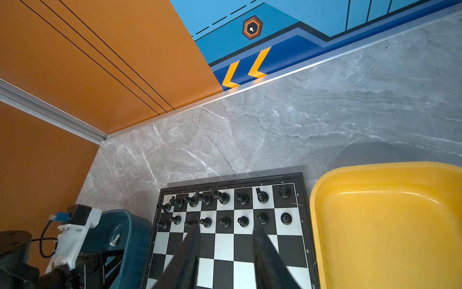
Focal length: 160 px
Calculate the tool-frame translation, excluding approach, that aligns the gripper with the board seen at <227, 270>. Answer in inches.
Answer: The gripper should go 0.2 inches right and 7.8 inches down.
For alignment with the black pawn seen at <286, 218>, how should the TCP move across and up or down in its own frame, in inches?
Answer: Go 3.6 inches right and 4.6 inches down.
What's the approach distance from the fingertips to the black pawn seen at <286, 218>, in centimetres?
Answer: 10.3 centimetres ahead.
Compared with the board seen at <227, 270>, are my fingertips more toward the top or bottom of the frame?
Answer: The fingertips are nearer the top of the frame than the board seen at <227, 270>.
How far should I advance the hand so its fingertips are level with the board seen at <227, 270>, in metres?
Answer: 0.079 metres ahead.
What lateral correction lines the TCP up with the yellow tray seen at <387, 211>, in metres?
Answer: Close to 0.216 metres right.
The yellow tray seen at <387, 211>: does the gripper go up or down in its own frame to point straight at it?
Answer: The gripper should go down.
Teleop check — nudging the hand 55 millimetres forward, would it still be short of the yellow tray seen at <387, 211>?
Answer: yep
